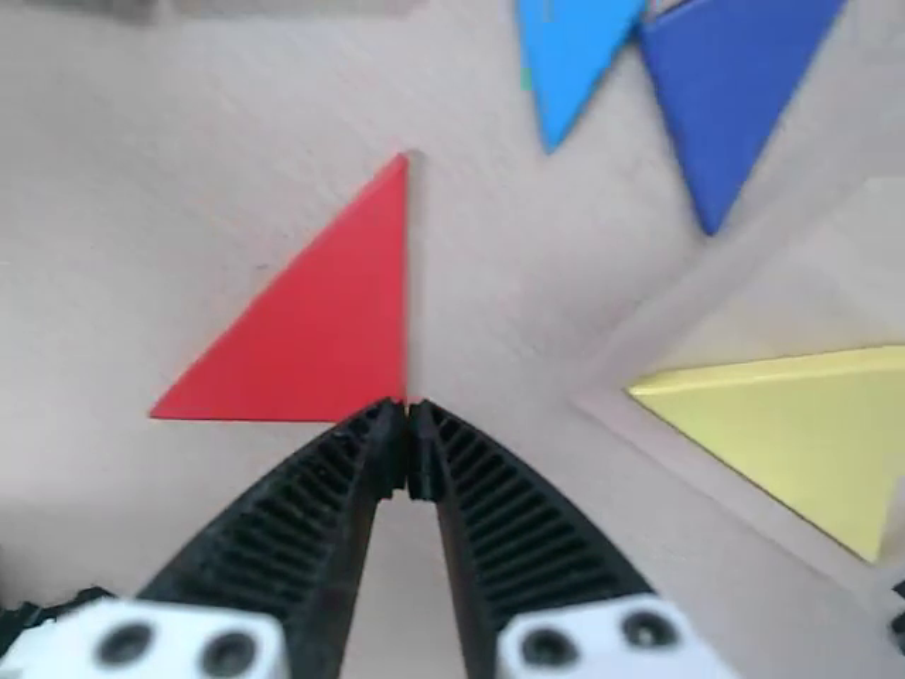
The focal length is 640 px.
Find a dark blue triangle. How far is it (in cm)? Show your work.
Location: (727, 60)
Edges: (643, 44), (778, 118)
Size in the image = √((778 - 643)² + (118 - 44)²) = 154 px
Actual size ≈ 3.2 cm
Distance = focal length × actual size / size in the image = 640 × 3.2 / 154 = 13.3 cm
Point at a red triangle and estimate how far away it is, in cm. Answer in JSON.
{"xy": [313, 352], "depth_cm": 16.9}
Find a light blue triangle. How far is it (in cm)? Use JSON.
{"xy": [573, 38], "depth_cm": 13.0}
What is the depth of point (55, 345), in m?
0.17
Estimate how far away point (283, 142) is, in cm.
14.7
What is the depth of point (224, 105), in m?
0.14
